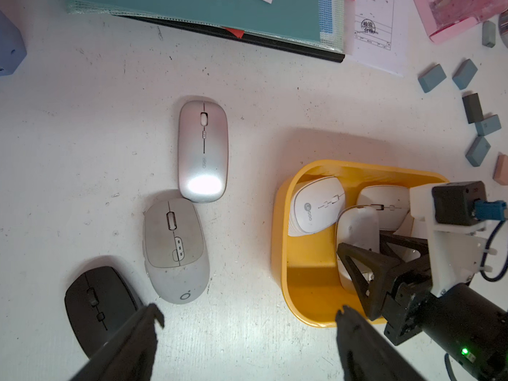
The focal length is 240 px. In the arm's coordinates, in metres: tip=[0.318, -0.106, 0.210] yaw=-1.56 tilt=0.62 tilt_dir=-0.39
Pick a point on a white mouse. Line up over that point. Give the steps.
White mouse: pixel (176, 259)
Where the gripper would land: (203, 252)
Offset right in the image ≈ -0.027 m
Offset up in the image ≈ -0.006 m
Image right, in the arm's axes = (cos(yaw), sin(yaw)) = (cos(-1.56), sin(-1.56)) = (0.011, -1.000)
Image up, in the arm's axes = (-sin(yaw), cos(yaw)) = (1.000, 0.011)
Move = offset right × image right + offset up × image up = -0.027 × (0.011, -1.000) + (-0.006) × (1.000, 0.011) = (-0.006, 0.027) m
Goal = tip + move = (0.318, -0.106) + (-0.006, 0.027) = (0.312, -0.079) m
Length of the move = √((-0.006)² + 0.027²) = 0.028 m
Lined up before the move (within 0.02 m)? 0.028 ≥ 0.02, so no
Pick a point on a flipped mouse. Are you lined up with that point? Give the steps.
Flipped mouse: pixel (203, 127)
Where the gripper would land: (203, 252)
Offset right in the image ≈ -0.003 m
Offset up in the image ≈ 0.127 m
Image right, in the arm's axes = (cos(yaw), sin(yaw)) = (cos(-1.56), sin(-1.56)) = (0.011, -1.000)
Image up, in the arm's axes = (-sin(yaw), cos(yaw)) = (1.000, 0.011)
Move = offset right × image right + offset up × image up = -0.003 × (0.011, -1.000) + 0.127 × (1.000, 0.011) = (0.127, 0.004) m
Goal = tip + move = (0.318, -0.106) + (0.127, 0.004) = (0.445, -0.102) m
Length of the move = √(0.127² + 0.004²) = 0.127 m
Lined up (within 0.02 m)? 0.127 ≥ 0.02, so no
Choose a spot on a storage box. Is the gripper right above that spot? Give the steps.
Storage box: pixel (304, 258)
Where the gripper would land: (203, 252)
Offset right in the image ≈ 0.134 m
Offset up in the image ≈ -0.018 m
Image right, in the arm's axes = (cos(yaw), sin(yaw)) = (cos(-1.56), sin(-1.56)) = (0.011, -1.000)
Image up, in the arm's axes = (-sin(yaw), cos(yaw)) = (1.000, 0.011)
Move = offset right × image right + offset up × image up = 0.134 × (0.011, -1.000) + (-0.018) × (1.000, 0.011) = (-0.017, -0.134) m
Goal = tip + move = (0.318, -0.106) + (-0.017, -0.134) = (0.301, -0.240) m
Length of the move = √((-0.017)² + (-0.134)²) = 0.135 m
Lined up (within 0.02 m)? 0.135 ≥ 0.02, so no
